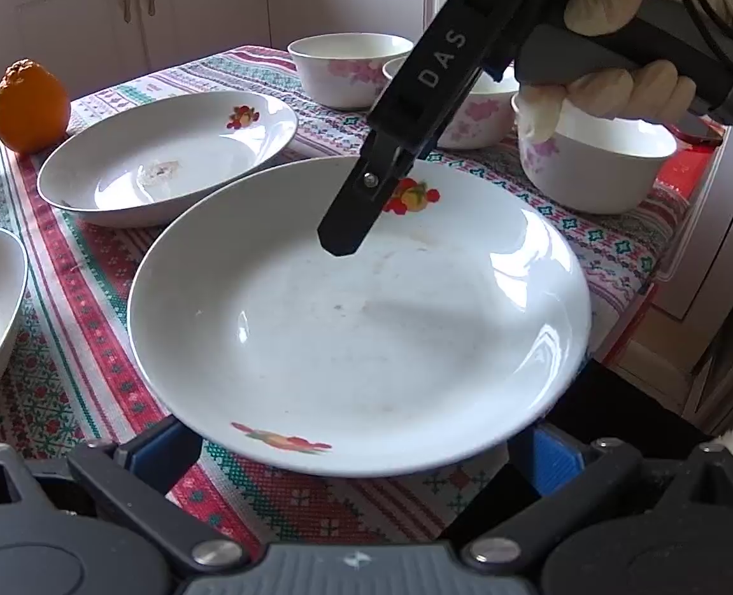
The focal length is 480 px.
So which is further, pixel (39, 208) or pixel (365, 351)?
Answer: pixel (39, 208)
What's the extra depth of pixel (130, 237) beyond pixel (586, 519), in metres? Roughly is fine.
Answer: 0.18 meters
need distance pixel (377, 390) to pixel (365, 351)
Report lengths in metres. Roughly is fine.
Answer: 0.02 meters
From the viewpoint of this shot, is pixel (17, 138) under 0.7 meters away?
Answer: yes
